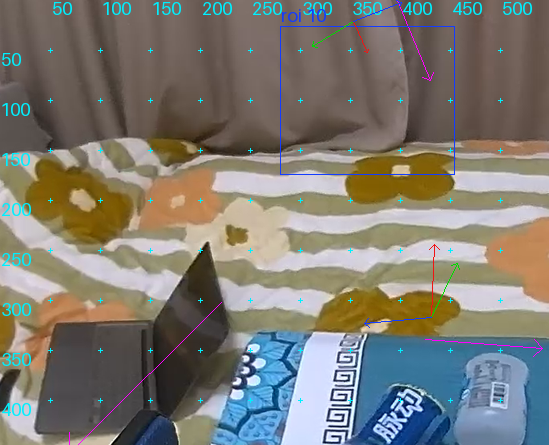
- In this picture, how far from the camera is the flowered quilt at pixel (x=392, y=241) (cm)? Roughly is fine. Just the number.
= 98
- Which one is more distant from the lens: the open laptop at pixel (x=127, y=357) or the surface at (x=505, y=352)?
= open laptop at pixel (x=127, y=357)
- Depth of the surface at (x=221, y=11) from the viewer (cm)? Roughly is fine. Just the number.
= 136
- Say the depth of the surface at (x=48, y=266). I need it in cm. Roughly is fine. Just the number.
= 103
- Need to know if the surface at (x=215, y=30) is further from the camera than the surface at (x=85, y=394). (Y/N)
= Y.
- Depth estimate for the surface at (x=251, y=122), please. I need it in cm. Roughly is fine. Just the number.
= 154
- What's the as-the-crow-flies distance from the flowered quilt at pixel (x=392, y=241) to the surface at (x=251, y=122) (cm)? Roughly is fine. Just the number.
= 73
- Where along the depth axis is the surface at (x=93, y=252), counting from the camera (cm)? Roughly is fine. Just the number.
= 110
